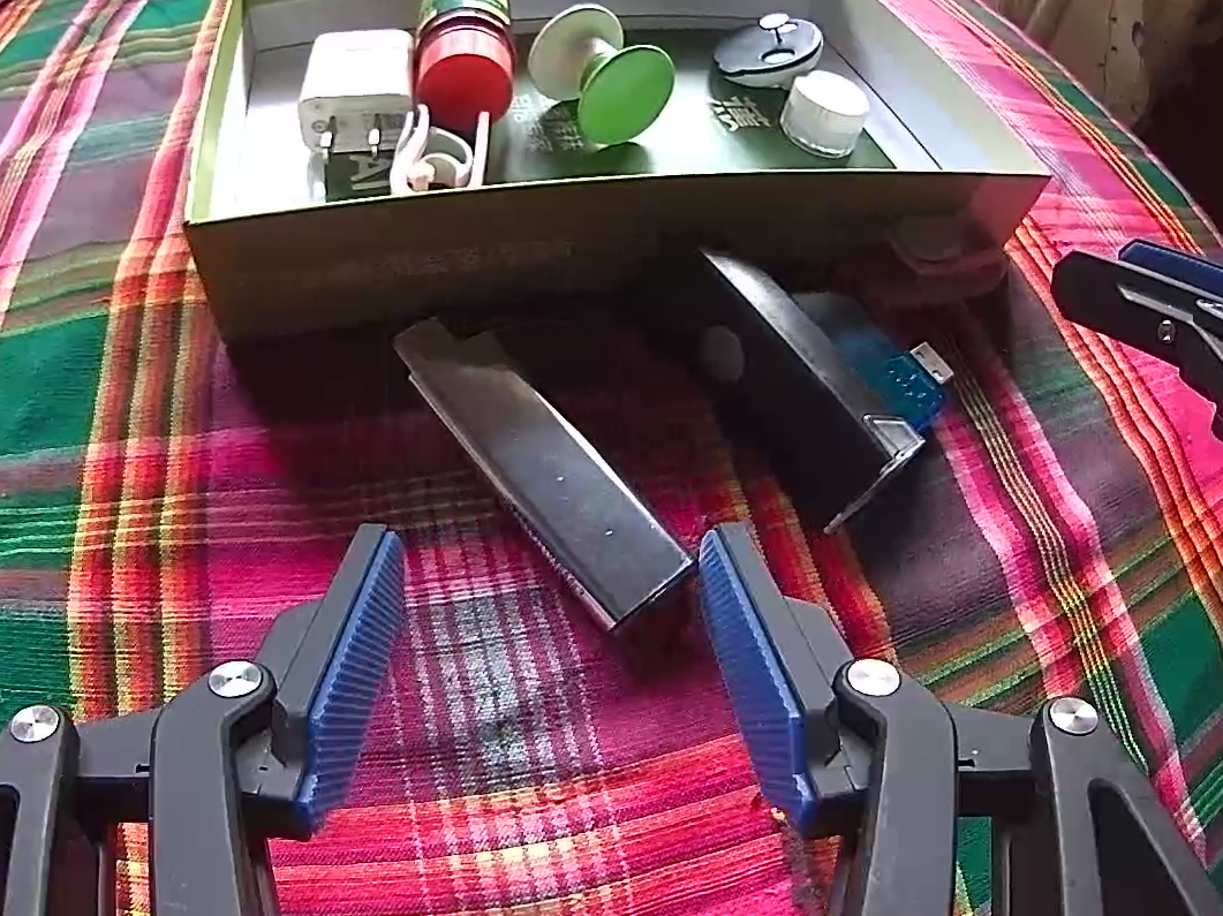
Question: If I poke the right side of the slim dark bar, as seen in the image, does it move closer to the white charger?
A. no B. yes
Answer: B

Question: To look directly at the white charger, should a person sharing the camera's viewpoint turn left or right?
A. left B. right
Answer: A

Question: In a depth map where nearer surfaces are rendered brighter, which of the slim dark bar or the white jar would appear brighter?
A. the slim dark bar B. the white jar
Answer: A

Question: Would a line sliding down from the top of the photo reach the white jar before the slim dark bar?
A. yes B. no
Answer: A

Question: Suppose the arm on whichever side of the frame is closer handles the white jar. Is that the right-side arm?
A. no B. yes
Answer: B

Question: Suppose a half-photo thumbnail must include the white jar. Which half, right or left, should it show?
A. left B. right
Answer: B

